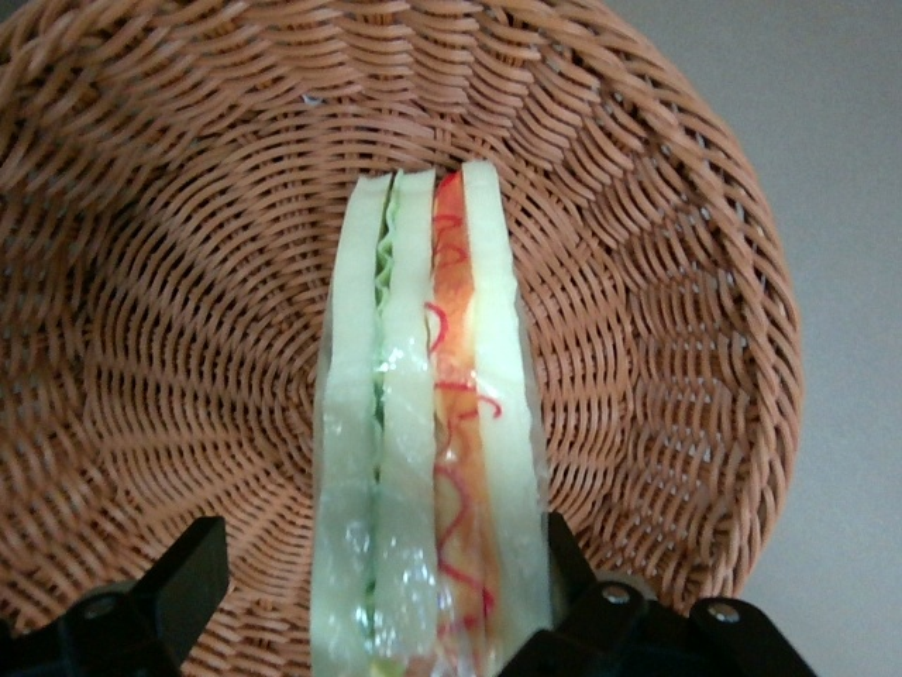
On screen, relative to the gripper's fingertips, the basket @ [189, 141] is higher.
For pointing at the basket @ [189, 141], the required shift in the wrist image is up.
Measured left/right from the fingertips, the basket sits 0.079 meters left.
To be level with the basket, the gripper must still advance 0.044 meters.
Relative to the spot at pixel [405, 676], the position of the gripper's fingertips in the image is higher.
